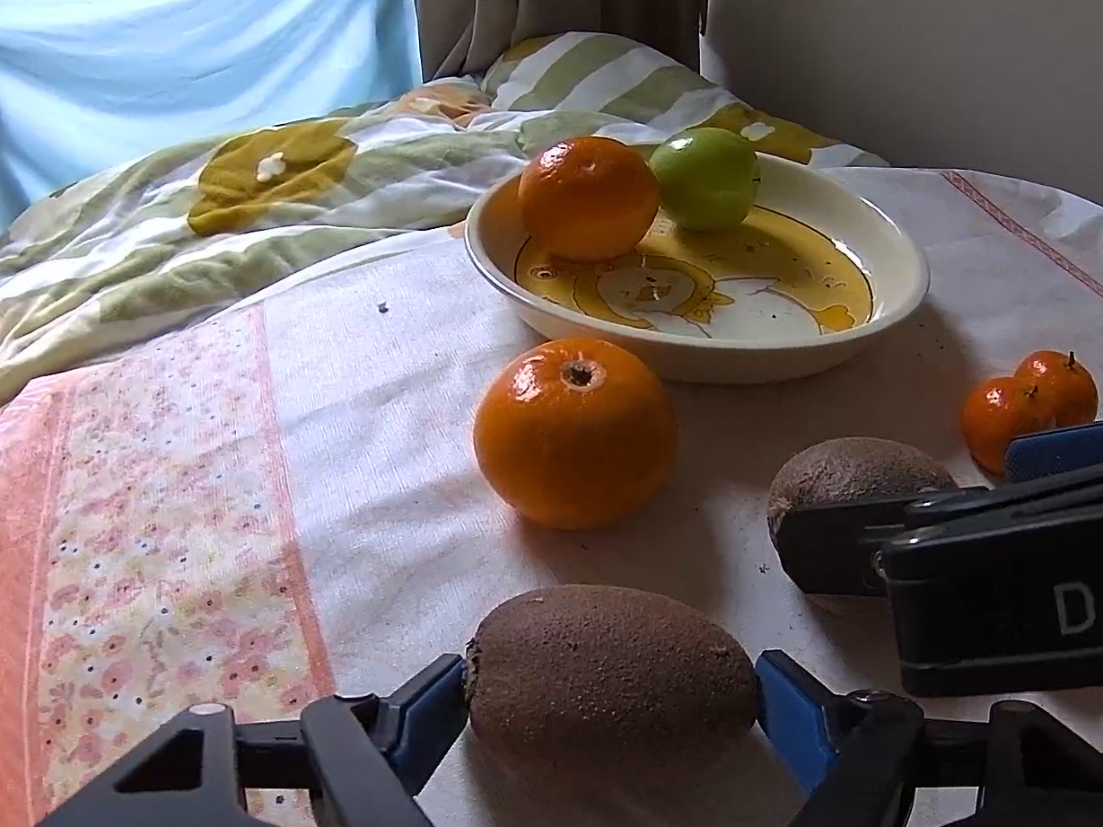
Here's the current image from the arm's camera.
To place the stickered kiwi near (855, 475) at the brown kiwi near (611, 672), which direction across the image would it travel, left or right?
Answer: Left.
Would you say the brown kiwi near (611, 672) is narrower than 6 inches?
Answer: Yes.
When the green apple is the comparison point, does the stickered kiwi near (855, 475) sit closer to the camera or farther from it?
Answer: Closer.
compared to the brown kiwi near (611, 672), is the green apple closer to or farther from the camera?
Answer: Farther.
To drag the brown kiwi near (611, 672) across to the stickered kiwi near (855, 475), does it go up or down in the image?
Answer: Up.
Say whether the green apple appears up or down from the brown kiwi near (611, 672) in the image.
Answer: Up.
